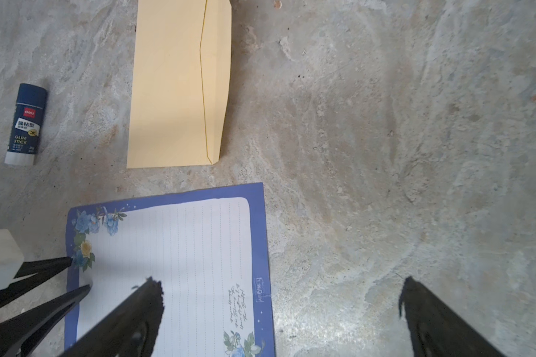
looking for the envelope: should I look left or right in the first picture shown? left
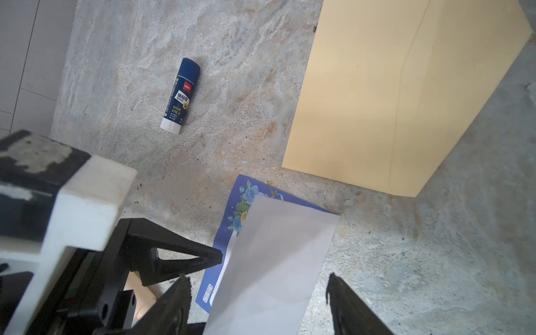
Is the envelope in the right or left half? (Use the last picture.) right
